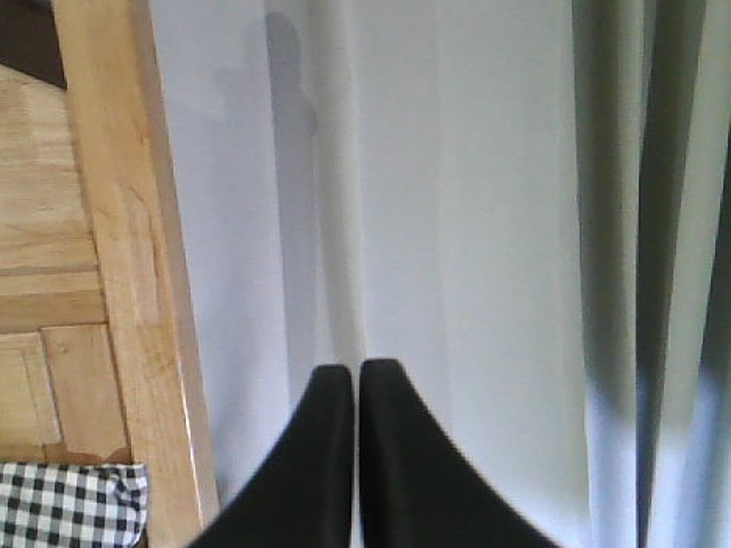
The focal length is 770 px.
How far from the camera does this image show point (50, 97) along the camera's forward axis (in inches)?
25.44

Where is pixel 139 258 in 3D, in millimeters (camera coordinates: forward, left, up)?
(686, 200, 14)

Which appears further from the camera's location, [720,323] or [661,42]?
[720,323]

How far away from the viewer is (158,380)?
0.729 metres

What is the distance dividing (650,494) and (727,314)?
0.245 meters

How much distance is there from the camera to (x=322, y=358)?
85.0 centimetres

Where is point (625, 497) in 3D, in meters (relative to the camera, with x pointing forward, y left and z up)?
(1.002, -0.324, -0.277)

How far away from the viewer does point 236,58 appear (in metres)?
0.775

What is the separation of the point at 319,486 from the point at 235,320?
30.85 inches

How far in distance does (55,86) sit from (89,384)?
281 millimetres

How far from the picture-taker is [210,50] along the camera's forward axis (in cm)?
77.3

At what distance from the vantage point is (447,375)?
2.757ft

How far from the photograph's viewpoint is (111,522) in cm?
75.0

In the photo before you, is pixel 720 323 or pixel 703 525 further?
pixel 703 525

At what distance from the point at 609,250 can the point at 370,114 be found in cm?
32.7

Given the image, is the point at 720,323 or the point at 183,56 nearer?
the point at 183,56

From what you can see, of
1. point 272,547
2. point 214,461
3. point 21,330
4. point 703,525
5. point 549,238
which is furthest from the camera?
point 703,525

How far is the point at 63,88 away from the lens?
0.641 metres

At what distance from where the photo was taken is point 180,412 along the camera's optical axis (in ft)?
2.434

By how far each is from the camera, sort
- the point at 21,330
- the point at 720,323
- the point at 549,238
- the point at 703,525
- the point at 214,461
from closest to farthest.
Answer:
the point at 21,330
the point at 549,238
the point at 214,461
the point at 720,323
the point at 703,525

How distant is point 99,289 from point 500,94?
0.425m

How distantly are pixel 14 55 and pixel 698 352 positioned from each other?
0.792 metres

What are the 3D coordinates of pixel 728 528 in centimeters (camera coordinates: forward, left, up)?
(103.3, -46.3, -32.4)
